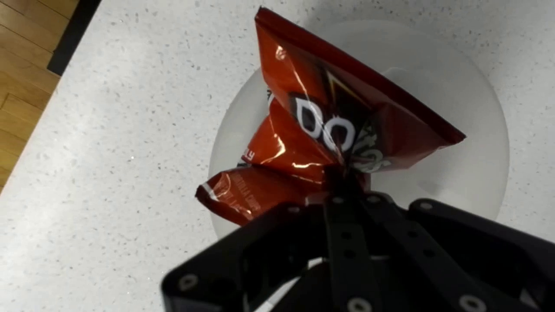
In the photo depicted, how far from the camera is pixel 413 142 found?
150mm

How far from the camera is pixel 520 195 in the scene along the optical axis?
34.5 centimetres

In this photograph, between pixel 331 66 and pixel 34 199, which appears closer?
pixel 331 66

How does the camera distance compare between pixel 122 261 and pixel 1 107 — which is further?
pixel 1 107

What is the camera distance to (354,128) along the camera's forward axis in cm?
14.1

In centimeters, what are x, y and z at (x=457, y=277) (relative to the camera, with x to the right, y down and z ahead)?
(4.3, 2.9, 7.7)

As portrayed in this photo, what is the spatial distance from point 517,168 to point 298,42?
31.9cm

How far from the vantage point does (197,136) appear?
26.3 centimetres

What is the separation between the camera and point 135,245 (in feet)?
0.903

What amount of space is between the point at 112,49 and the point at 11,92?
105.1 cm

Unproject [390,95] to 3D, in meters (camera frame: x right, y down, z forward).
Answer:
(0.050, -0.028, 0.142)

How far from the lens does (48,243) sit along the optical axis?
0.855ft

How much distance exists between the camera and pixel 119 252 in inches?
10.80

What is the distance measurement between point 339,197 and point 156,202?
19.1 centimetres

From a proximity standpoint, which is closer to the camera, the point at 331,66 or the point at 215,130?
the point at 331,66

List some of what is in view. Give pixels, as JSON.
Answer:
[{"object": "packet", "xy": [312, 143]}]

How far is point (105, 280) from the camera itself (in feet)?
0.911

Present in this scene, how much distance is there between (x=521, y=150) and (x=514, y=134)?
0.021 meters
